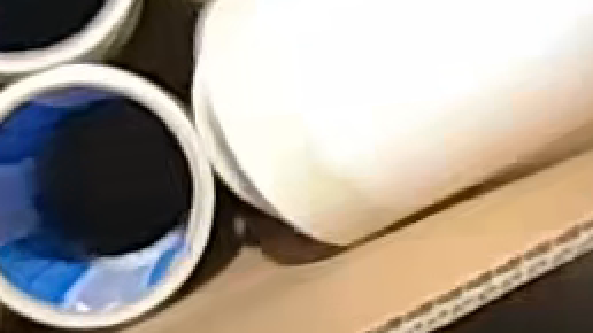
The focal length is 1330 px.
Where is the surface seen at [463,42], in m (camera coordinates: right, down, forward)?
(0.051, -0.038, 0.407)

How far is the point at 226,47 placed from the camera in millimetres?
395

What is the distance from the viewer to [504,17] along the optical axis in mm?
407

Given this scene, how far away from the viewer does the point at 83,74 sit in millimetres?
456

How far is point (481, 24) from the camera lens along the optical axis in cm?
40.8

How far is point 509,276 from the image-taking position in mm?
303

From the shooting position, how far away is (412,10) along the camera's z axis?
1.337 ft

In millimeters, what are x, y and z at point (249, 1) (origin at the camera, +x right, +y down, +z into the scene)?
(-14, -50, 401)

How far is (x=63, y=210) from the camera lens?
0.642 meters

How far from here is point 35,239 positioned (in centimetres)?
58.2

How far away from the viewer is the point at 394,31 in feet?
1.332
